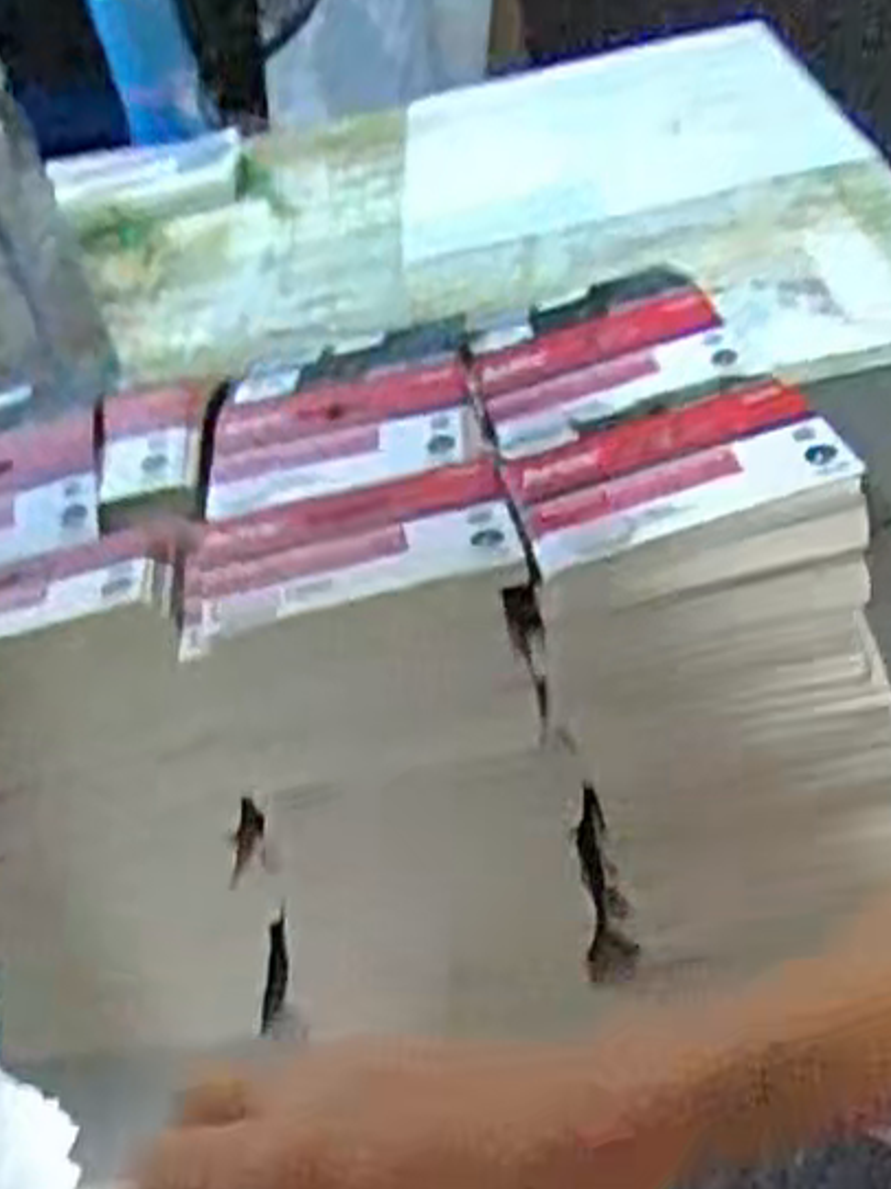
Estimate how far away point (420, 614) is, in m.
0.526
